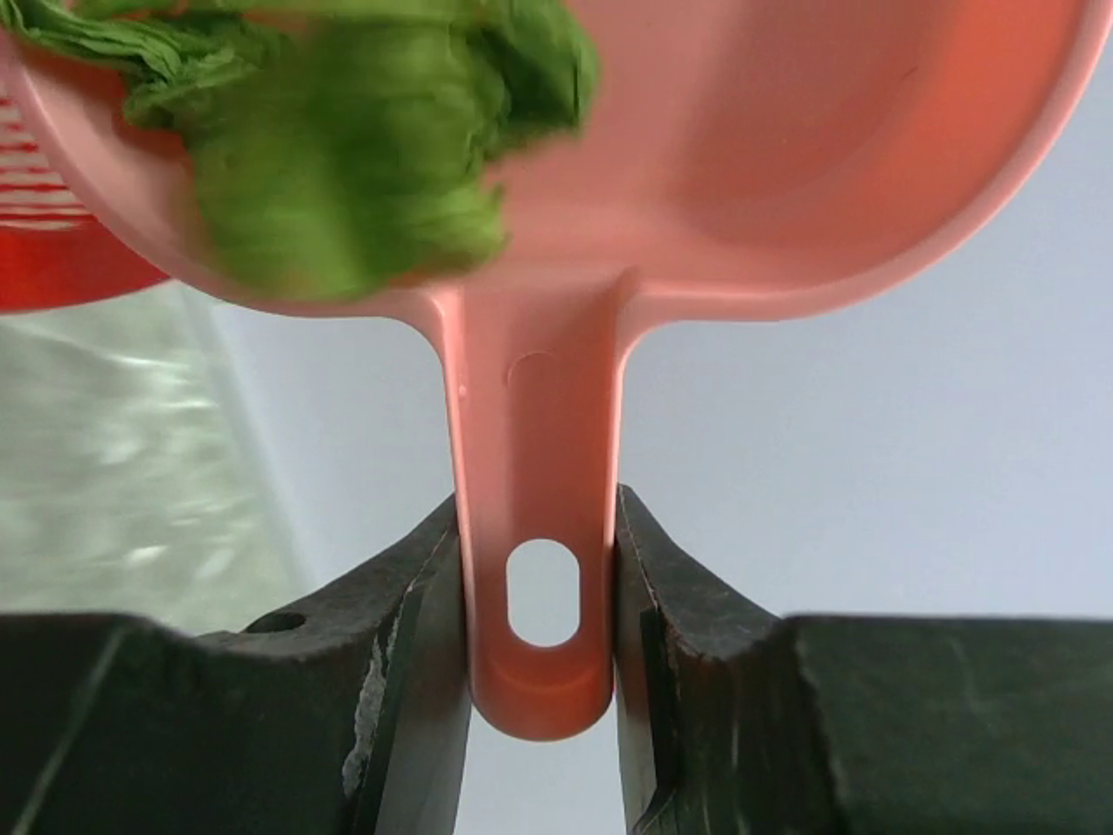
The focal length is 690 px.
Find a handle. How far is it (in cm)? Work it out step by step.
Pixel: (531, 357)
Edges: (458, 505), (614, 505)
Size in pixels = 614 - 458 = 156 px
Actual size ≈ 2.5 cm
Depth = focal length × actual size / size in pixels = 690 × 2.5 / 156 = 11.1 cm
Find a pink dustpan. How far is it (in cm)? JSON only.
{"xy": [783, 157], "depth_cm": 10.9}
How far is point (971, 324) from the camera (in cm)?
36.7
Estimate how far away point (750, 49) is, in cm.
10.4
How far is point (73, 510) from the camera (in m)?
0.340
